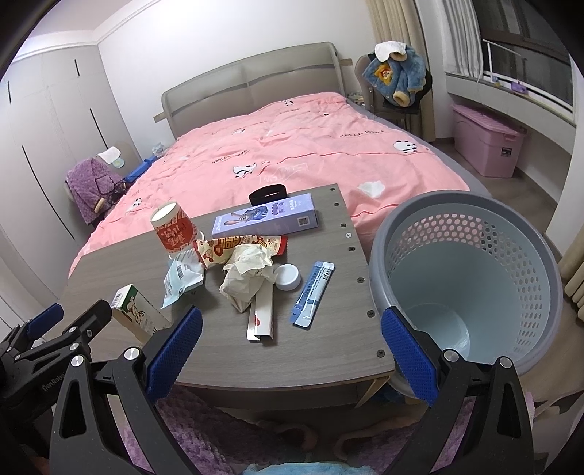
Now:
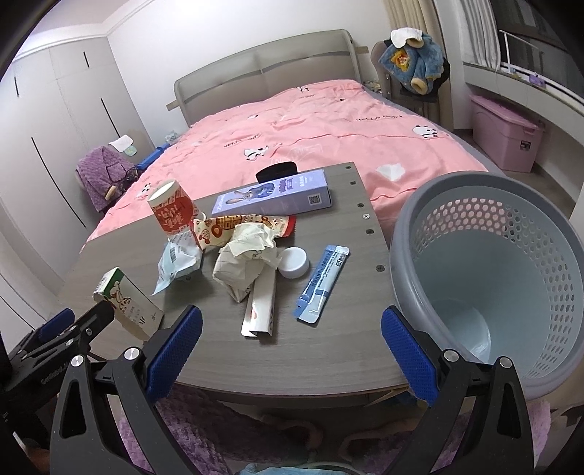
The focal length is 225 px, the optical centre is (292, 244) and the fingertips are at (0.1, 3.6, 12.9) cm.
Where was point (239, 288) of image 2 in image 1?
[243, 300]
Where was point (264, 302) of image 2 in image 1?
[265, 311]
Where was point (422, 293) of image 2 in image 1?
[395, 300]
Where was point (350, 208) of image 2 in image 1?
[335, 227]
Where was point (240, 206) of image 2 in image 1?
[238, 228]
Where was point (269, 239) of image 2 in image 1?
[267, 258]
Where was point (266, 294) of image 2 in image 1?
[266, 305]
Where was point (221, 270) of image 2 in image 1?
[228, 285]
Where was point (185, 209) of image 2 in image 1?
[186, 229]
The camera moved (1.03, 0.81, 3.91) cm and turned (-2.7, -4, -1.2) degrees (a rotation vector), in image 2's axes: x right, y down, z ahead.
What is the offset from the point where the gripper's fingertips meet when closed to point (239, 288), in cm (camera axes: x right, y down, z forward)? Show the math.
Match in image 1: (243, 300)
Lens distortion: small
Without the rotation = (243, 300) rotated by (2.7, 4, 1.2) degrees = (259, 287)
Disparity in x = 259 - 239 = 20 px
Pixels from centre = 259 - 292 = -33 px
Depth = (focal length * move right - pixels from centre * move ahead) / disparity = (225 * 1.03 - (-33) * 3.91) / 20 = (231.75 - (-129.03)) / 20 = 360.78 / 20 = 18.0 cm
Right of the camera = (x - centre x) * depth / focal length = (239 - 292) * 18.0 / 225 = -4.2 cm
Down from the camera = (y - centre y) * depth / focal length = (288 - 244) * 18.0 / 225 = 3.5 cm
From the fingertips = (right, down, depth) - fingertips = (-4.2, 3.5, 18.0) - (0.1, 3.6, 12.9) = (-4.3, -0.1, 5.1) cm
If I closed now, would that point be between the fingertips? no
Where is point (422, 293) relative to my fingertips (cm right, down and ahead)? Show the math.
Match in image 1: (395, 300)
Lens distortion: too large to triangulate
Depth: about 13.8 cm
Right of the camera: about 9.2 cm
Down from the camera: about 3.4 cm
From the fingertips = (right, down, depth) - fingertips = (9.2, 3.4, 13.8) - (0.1, 3.6, 12.9) = (9.1, -0.2, 0.9) cm
If I closed now, would that point be between the fingertips? no
